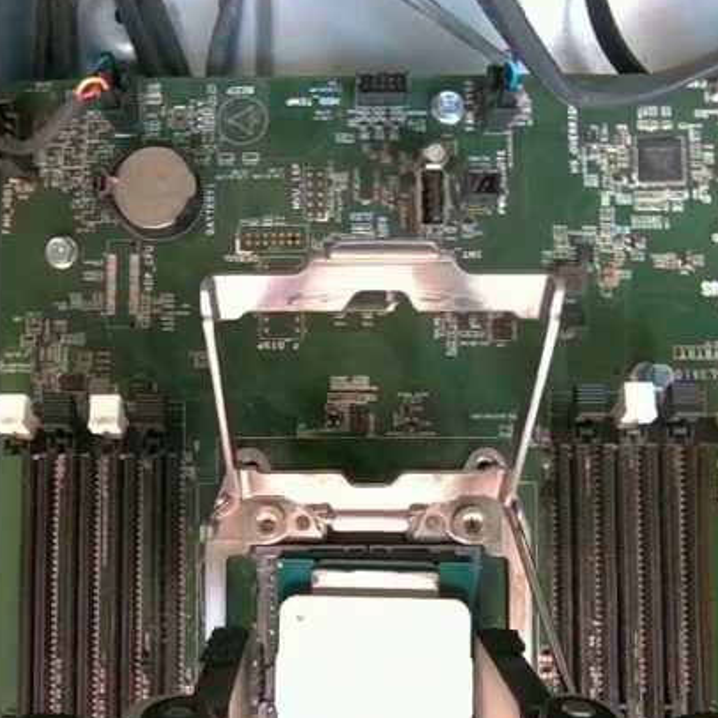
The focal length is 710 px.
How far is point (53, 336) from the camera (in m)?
0.169
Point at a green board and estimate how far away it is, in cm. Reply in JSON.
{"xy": [372, 393], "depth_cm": 16.7}
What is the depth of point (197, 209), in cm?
16.9
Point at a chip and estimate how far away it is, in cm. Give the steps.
Position in the image: (658, 152)
Edges: (637, 160), (683, 160)
Apparent size = 683 - 637 = 46 px
Actual size: about 1.1 cm
Distance = focal length * actual size / apparent size = 710 * 1.1 / 46 = 17.0 cm
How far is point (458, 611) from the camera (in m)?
0.155
